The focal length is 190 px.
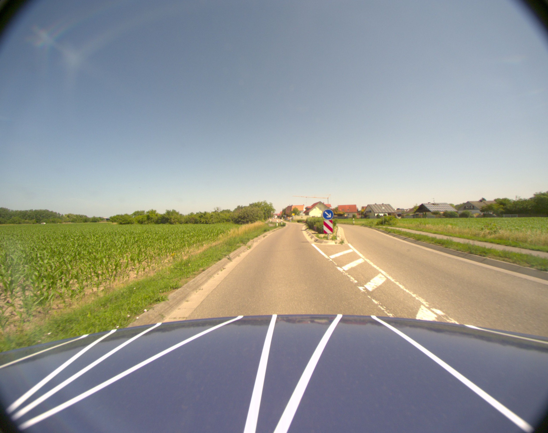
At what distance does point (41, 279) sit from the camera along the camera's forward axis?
518 centimetres

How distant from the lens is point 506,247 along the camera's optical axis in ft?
31.0

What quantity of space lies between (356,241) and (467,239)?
23.6 feet

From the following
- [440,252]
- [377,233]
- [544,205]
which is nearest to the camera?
[440,252]

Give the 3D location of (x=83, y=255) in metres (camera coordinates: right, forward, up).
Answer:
(-9.20, 9.24, -1.76)

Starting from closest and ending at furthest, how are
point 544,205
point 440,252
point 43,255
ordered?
point 440,252, point 43,255, point 544,205

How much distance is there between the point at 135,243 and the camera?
13580 millimetres

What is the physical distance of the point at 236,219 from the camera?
74.3 meters

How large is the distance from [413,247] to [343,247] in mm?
3516

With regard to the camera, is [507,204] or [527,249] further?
[507,204]

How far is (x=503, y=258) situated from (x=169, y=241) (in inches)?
679

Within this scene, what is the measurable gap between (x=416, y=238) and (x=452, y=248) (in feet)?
11.2

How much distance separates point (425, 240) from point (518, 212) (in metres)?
109

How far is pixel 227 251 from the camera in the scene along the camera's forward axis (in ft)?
27.5

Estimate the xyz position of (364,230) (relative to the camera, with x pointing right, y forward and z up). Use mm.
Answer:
(9754, 21040, -1284)

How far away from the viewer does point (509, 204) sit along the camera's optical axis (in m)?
76.2

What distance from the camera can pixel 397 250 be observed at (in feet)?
29.0

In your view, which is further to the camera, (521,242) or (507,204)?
(507,204)

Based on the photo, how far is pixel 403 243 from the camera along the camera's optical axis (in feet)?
36.5

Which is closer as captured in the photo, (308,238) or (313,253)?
(313,253)

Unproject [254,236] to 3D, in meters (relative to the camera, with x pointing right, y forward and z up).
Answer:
(-1.69, 16.06, -1.45)

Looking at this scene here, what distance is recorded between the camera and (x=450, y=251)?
7762mm

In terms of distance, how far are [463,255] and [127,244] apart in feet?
58.7
